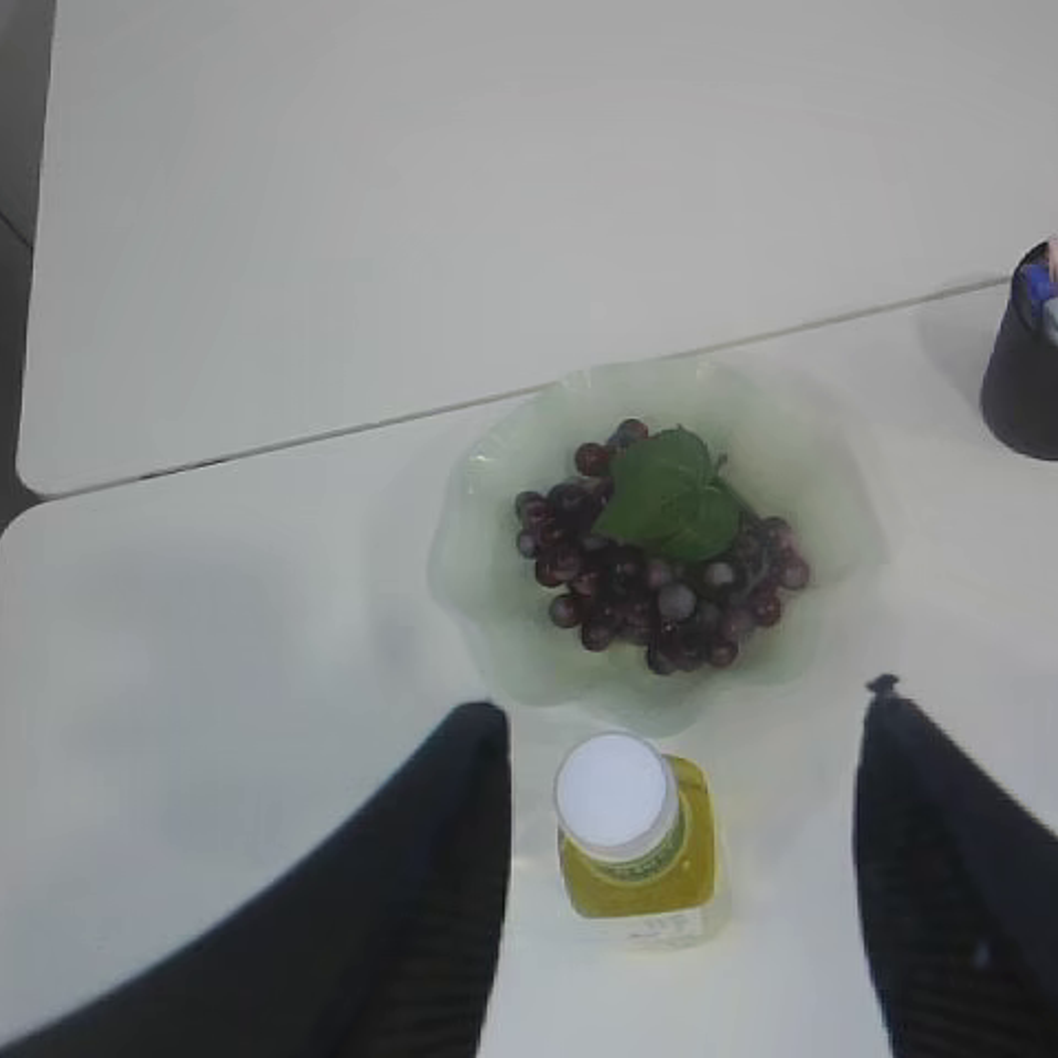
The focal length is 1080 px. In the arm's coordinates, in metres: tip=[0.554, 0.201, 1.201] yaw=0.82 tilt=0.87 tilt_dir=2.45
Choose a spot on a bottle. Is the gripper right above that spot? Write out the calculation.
Bottle: at (640, 858)
Spot straight below the gripper: (738, 1016)
Offset right in the picture ≈ -0.028 m
Offset up in the picture ≈ 0.036 m
Picture right, in the arm's axes = (cos(yaw), sin(yaw)) = (cos(0.82), sin(0.82)) = (0.682, 0.731)
Picture up, in the arm's axes = (-sin(yaw), cos(yaw)) = (-0.731, 0.682)
Move = offset right * picture right + offset up * picture up = -0.028 * (0.682, 0.731) + 0.036 * (-0.731, 0.682) = (-0.045, 0.004) m
New position = tip + move = (0.554, 0.201) + (-0.045, 0.004) = (0.509, 0.205) m
Distance to move = sqrt((-0.045)^2 + 0.004^2) = 0.045 m
Lined up (within 0.02 m)? 0.045 >= 0.02, so no
